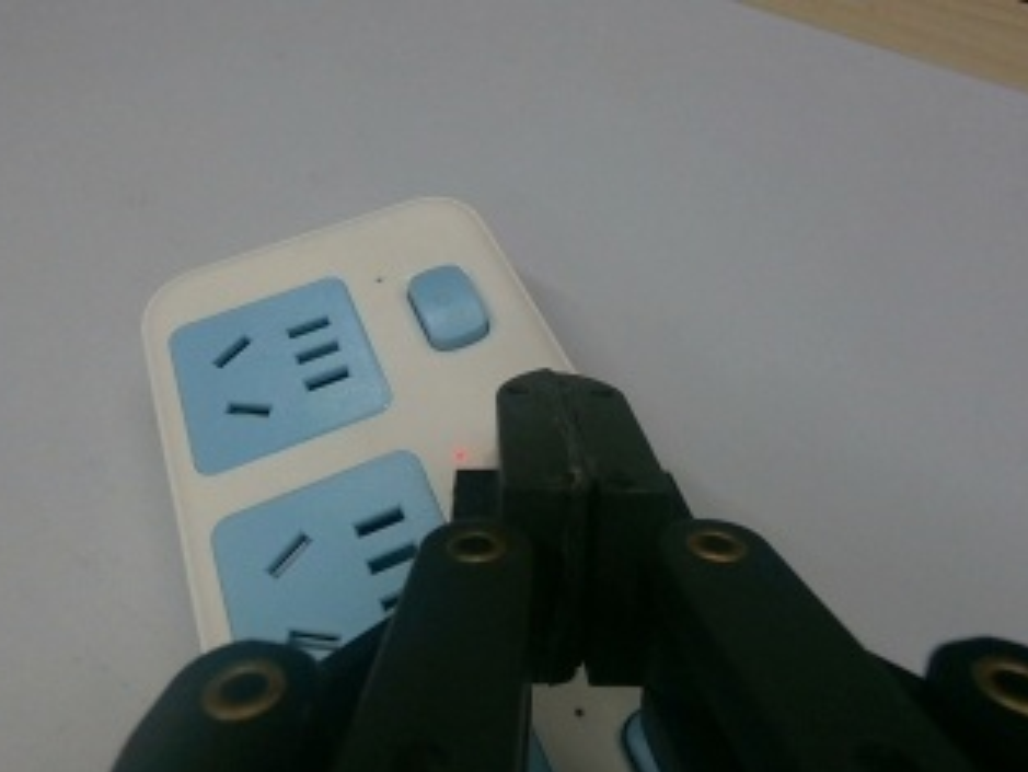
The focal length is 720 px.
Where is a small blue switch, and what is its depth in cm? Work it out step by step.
Location: (448, 303)
Edges: (422, 320), (478, 292)
Apparent span = √((478 − 422)² + (320 − 292)²) = 63 px
True span ≈ 1.1 cm
Distance from the camera = focal length × true span ÷ apparent span = 720 × 1.1 ÷ 63 = 12.6 cm
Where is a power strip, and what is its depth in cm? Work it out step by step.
Location: (336, 346)
Edges: (171, 490), (566, 364)
Apparent span = √((566 − 171)² + (490 − 364)²) = 415 px
True span ≈ 6.7 cm
Distance from the camera = focal length × true span ÷ apparent span = 720 × 6.7 ÷ 415 = 11.6 cm
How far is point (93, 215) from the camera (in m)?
0.193
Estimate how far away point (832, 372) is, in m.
0.154
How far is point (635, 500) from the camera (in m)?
0.076
